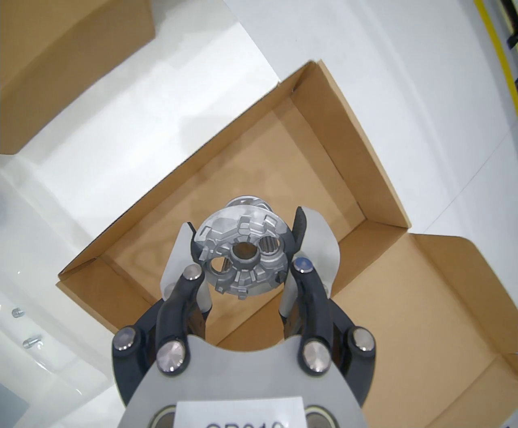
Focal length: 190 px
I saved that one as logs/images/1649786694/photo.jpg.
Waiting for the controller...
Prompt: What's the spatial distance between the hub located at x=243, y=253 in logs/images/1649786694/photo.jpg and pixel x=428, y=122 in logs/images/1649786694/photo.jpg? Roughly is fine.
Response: 53 centimetres

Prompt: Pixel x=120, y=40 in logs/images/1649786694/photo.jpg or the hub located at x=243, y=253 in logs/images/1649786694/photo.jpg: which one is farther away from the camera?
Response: Pixel x=120, y=40 in logs/images/1649786694/photo.jpg

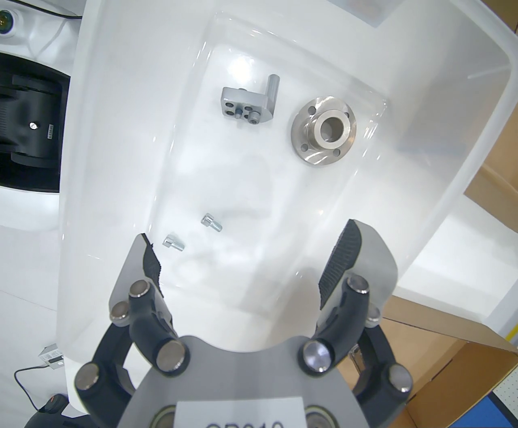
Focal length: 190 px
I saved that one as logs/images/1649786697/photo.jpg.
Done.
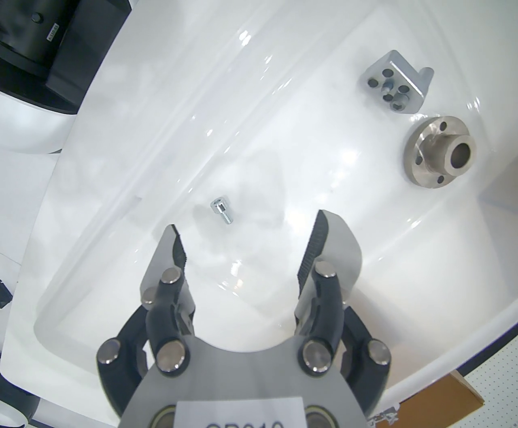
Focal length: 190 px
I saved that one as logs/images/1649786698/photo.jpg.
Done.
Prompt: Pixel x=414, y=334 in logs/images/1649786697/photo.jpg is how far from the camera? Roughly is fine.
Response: 26 centimetres

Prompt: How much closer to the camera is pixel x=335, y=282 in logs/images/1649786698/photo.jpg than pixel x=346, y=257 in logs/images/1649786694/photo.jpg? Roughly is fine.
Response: 19 centimetres

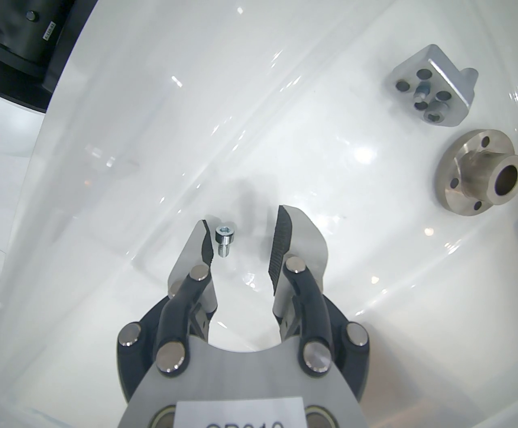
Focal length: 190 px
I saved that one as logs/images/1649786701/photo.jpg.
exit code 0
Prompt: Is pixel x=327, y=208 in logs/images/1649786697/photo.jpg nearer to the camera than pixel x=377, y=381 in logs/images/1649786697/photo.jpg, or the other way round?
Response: Pixel x=377, y=381 in logs/images/1649786697/photo.jpg

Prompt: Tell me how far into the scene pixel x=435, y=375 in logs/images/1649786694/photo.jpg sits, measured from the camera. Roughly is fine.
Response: 21 centimetres

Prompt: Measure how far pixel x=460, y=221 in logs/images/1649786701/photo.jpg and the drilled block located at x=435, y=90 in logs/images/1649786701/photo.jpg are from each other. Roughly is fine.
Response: 10 centimetres

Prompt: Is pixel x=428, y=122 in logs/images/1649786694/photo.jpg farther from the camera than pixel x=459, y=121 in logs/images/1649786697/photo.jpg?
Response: Yes

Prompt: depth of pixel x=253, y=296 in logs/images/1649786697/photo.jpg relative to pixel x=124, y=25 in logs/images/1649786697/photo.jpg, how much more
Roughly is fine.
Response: 9 centimetres

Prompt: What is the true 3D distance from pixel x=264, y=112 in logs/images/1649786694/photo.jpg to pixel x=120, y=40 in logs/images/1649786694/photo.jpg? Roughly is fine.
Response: 16 centimetres

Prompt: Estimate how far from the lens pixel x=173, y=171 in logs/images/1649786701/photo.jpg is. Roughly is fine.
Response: 11 centimetres

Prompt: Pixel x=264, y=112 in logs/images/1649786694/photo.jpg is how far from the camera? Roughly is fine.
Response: 22 centimetres

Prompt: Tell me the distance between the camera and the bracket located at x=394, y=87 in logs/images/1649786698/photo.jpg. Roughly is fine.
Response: 12 centimetres

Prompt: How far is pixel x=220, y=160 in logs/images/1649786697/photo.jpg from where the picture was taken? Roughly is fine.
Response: 19 centimetres

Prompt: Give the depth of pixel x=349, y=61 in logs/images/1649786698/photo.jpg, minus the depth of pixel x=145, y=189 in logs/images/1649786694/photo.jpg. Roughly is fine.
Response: -10 centimetres

